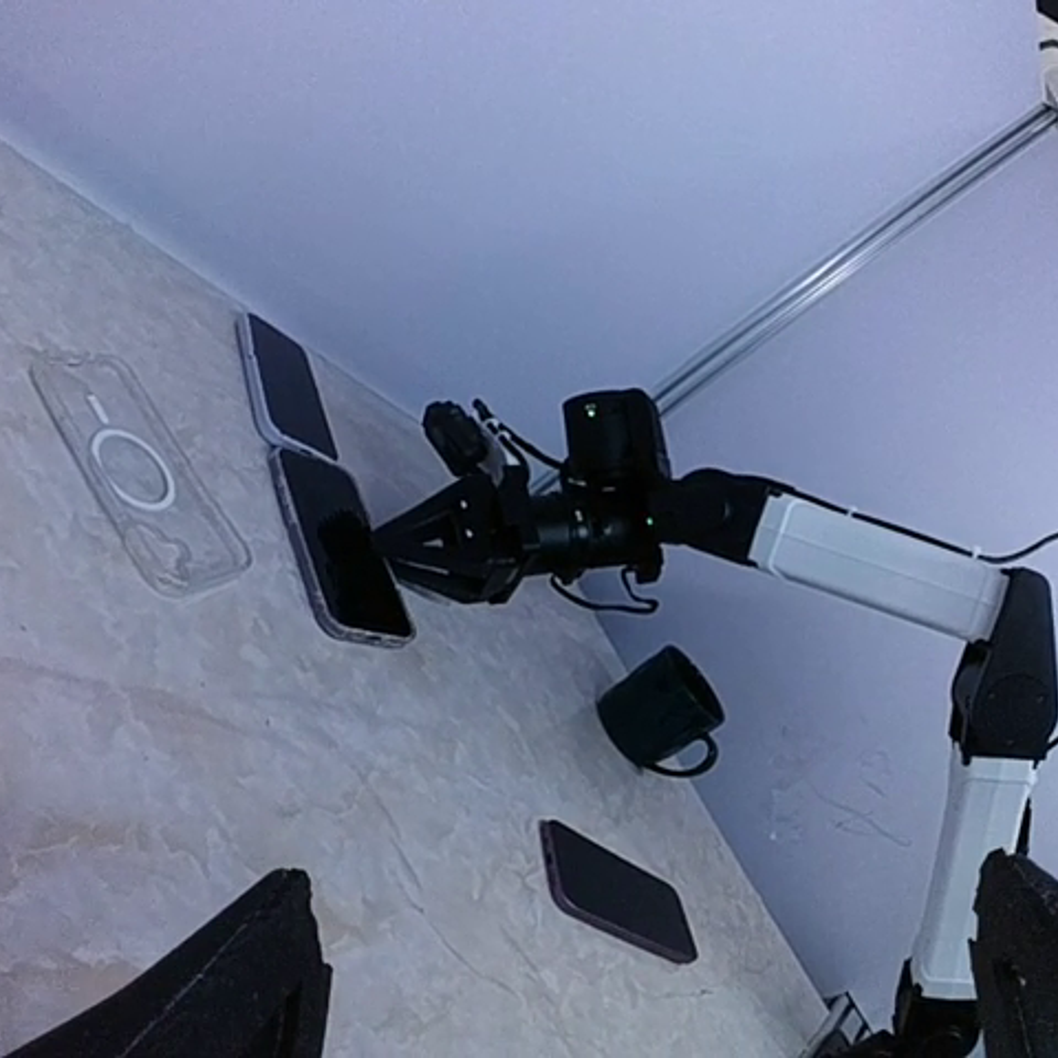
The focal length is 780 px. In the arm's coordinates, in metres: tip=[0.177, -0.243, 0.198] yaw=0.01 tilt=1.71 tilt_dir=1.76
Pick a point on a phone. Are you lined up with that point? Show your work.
Phone: pixel (602, 891)
Spot straight below the gripper: below the image
Error right in the image ≈ 0.189 m
Error up in the image ≈ 0.321 m
Image right, in the arm's axes = (cos(yaw), sin(yaw)) = (cos(0.01), sin(0.01)) = (1.000, 0.010)
Image up, in the arm's axes = (-sin(yaw), cos(yaw)) = (-0.010, 1.000)
Move = error right * image right + error up * image up = 0.189 * (1.000, 0.010) + 0.321 * (-0.010, 1.000) = (0.186, 0.323) m
Goal = tip + move = (0.177, -0.243) + (0.186, 0.323) = (0.363, 0.080) m
Length of the move = sqrt(0.186^2 + 0.323^2) = 0.373 m
Lined up (within 0.02 m)? 0.373 >= 0.02, so no
